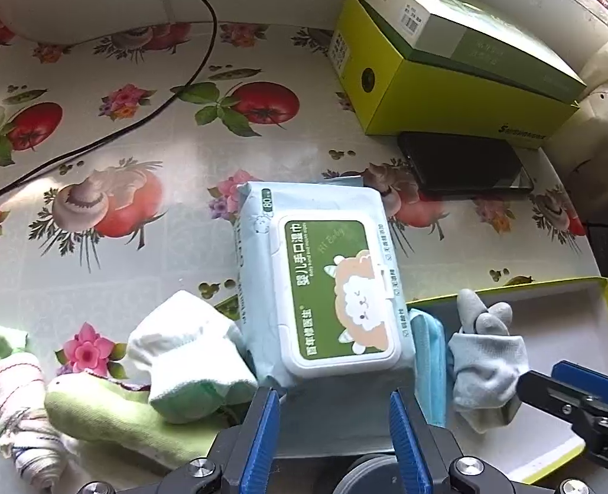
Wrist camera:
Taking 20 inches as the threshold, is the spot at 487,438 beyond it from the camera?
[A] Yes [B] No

B

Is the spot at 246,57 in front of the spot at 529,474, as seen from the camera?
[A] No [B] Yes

A

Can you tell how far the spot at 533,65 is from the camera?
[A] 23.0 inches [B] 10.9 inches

B

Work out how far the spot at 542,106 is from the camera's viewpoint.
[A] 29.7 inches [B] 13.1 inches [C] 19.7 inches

B

